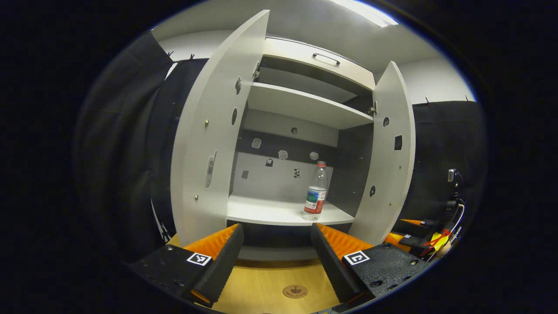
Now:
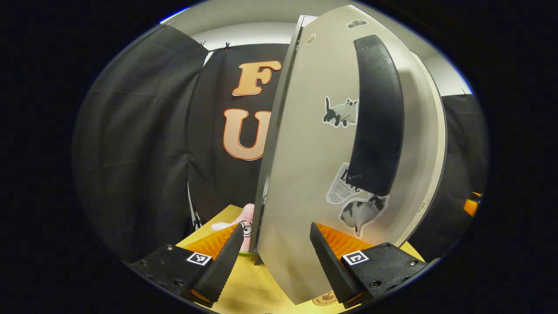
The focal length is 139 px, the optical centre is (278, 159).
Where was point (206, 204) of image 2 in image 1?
[168, 217]
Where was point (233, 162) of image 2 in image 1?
hidden
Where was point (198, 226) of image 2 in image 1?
[166, 237]
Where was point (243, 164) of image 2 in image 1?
hidden
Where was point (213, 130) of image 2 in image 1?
[169, 148]
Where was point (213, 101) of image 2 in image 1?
[169, 118]
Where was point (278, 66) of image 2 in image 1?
hidden
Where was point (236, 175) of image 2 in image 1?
hidden
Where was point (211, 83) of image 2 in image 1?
[169, 100]
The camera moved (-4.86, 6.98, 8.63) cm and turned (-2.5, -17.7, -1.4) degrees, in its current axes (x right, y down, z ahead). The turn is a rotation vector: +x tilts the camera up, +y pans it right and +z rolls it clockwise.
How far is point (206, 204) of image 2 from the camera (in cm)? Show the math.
Match in image 1: (168, 217)
Lens distortion: too large to triangulate
Depth by eye: about 81.8 cm
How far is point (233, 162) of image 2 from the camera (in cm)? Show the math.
Match in image 1: hidden, so can't triangulate
Depth by eye: about 76.0 cm
